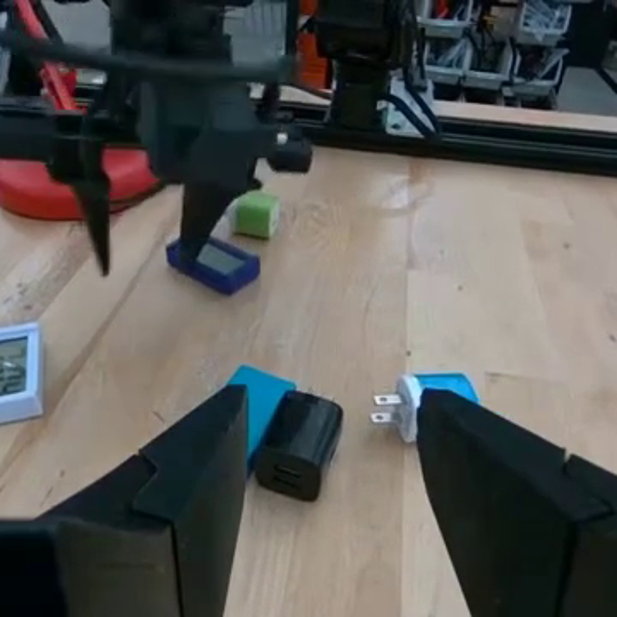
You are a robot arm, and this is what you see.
(1) Shift needed to aim at the black charger at (295, 453), excluding any forward motion?
Solution: Left by 0.2 centimeters; down by 8.8 centimeters
(2) how far away is the black charger at (295, 453) from the camera in this shot
Solution: 24.7 centimeters
